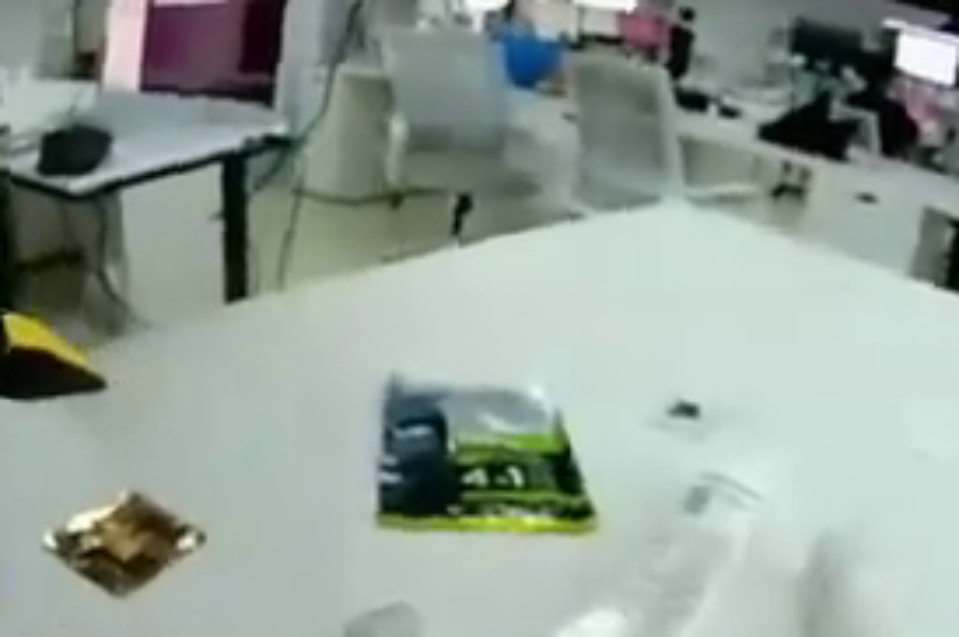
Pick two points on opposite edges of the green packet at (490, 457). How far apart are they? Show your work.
Physical size ~ 11.4 cm
Opposite edges: (383, 452), (576, 462)
Size in the image = sqrt((576 - 383)**2 + (462 - 452)**2) = 193 px
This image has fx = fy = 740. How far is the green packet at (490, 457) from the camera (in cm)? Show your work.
Depth = focal length * physical size / size in the image = 740 * 11.4 / 193 = 43.7 cm
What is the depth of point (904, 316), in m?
0.785
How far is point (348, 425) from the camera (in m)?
0.461
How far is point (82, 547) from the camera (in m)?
0.330
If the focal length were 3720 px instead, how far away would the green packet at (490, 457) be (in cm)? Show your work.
Depth = focal length * physical size / size in the image = 3720 * 11.4 / 193 = 219.7 cm
